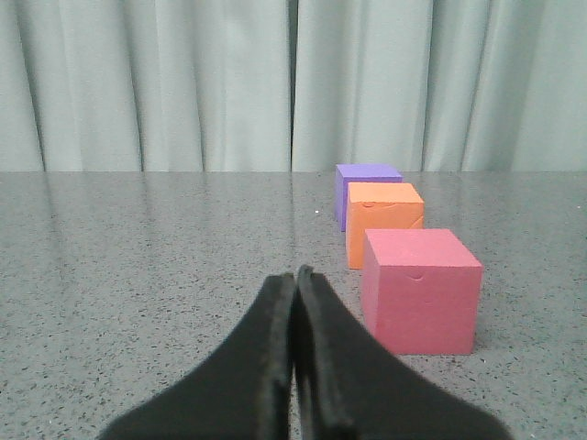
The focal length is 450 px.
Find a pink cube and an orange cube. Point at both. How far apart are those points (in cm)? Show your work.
Pink cube: pixel (420, 286), depth ≈ 26.3 cm
Orange cube: pixel (378, 205), depth ≈ 37.1 cm
Difference across the image ≈ 4.6 cm
Depth difference = 37.1 − 26.3 = 10.8 cm
Distance = √(difference across the image² + depth difference²) = √(4.6² + 10.8²) = 11.7 cm
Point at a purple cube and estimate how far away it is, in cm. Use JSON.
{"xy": [347, 171], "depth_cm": 48.1}
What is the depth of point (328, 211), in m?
0.541
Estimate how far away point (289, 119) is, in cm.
71.4
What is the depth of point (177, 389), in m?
0.066
